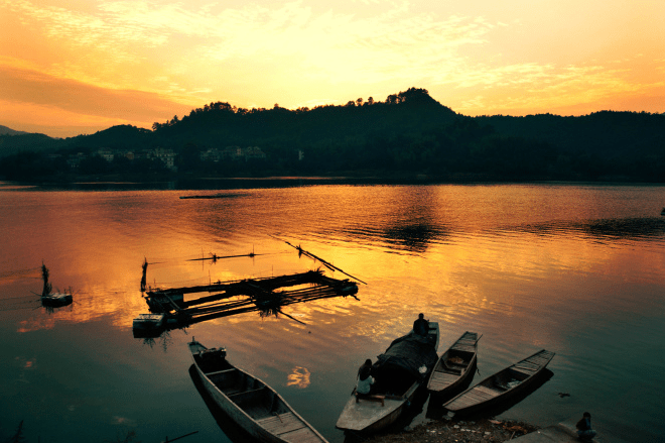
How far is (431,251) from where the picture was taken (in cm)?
5131

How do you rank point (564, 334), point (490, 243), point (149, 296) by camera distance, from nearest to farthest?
1. point (564, 334)
2. point (149, 296)
3. point (490, 243)

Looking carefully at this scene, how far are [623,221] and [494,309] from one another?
65177 mm

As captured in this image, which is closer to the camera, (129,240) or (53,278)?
(53,278)

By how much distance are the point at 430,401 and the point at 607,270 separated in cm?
3381

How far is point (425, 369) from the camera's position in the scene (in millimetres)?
18969

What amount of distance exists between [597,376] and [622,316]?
11371 mm

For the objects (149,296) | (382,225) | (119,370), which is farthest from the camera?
(382,225)

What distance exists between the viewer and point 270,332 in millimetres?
26297

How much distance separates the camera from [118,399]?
1897 cm

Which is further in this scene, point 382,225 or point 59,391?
point 382,225

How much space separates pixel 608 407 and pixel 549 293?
17657 mm

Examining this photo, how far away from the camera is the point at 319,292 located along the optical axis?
34594mm

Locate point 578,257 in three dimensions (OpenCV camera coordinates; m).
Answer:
(28.66, 4.22, 47.75)

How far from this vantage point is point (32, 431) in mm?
16625

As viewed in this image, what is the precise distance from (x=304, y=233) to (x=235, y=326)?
39305mm

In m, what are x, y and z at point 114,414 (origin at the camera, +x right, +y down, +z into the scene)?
(-9.47, 8.35, 17.81)

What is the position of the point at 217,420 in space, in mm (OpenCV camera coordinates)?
(-4858, 8358, 17281)

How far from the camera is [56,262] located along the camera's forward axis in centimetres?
4694

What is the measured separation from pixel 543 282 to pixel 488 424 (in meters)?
25.6

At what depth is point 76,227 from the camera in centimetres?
7312

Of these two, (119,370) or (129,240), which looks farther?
(129,240)

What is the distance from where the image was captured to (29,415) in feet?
58.1
